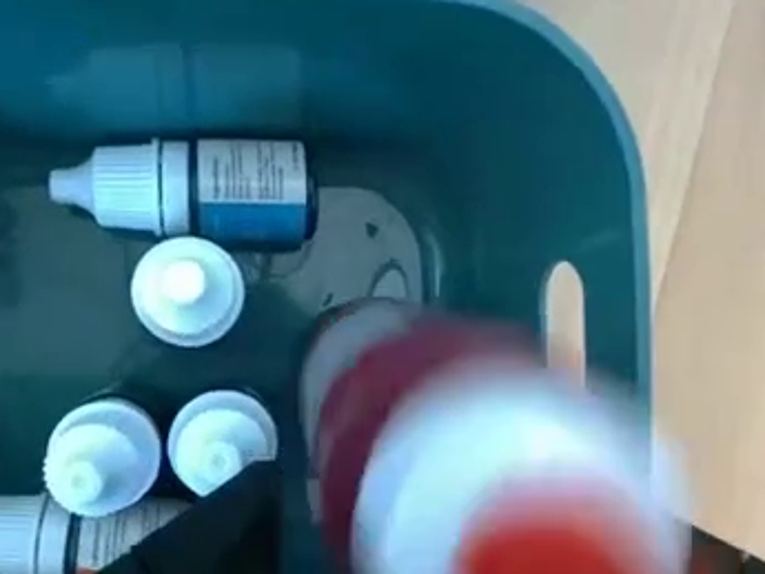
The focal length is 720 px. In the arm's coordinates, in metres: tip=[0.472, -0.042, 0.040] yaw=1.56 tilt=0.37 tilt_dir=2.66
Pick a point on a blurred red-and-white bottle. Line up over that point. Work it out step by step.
Blurred red-and-white bottle: pixel (517, 530)
Where the gripper would land: (420, 496)
Offset right in the image ~ -0.003 m
Offset up in the image ~ 0.006 m, after correcting for the viewing angle (in raw pixels, the point is below the landing spot)
Image right, in the arm's axes = (cos(yaw), sin(yaw)) = (cos(1.56), sin(1.56)) = (0.011, 1.000)
Image up, in the arm's axes = (-sin(yaw), cos(yaw)) = (-1.000, 0.011)
Move = offset right * image right + offset up * image up = -0.003 * (0.011, 1.000) + 0.006 * (-1.000, 0.011) = (-0.006, -0.003) m
Goal = tip + move = (0.472, -0.042) + (-0.006, -0.003) = (0.466, -0.045) m
Length of the move = sqrt((-0.006)**2 + (-0.003)**2) = 0.007 m
Already lined up (within 0.02 m)? 0.007 < 0.02, so yes
